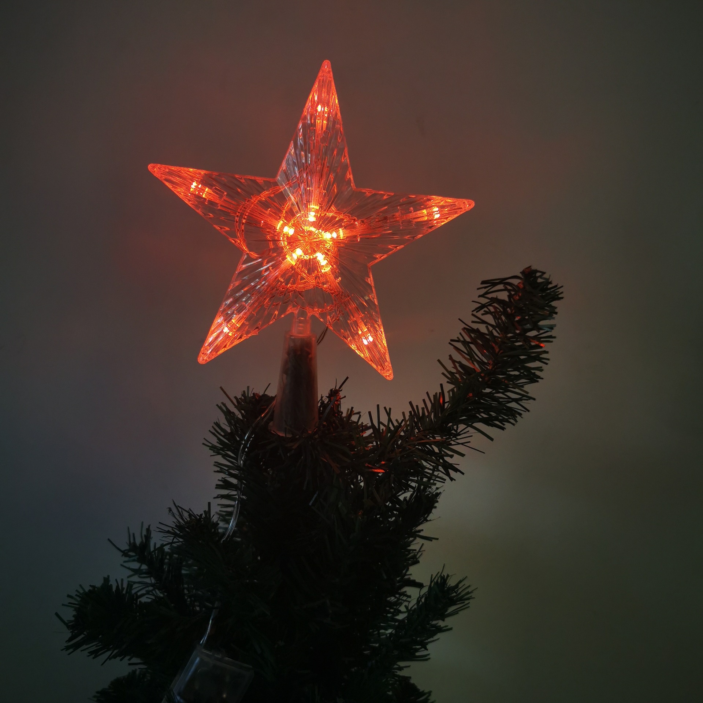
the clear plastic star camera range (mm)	292
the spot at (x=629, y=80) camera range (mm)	409
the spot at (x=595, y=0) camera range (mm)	409
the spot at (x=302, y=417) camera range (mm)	285
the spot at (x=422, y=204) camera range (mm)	300
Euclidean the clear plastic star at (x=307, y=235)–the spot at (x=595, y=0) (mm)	270
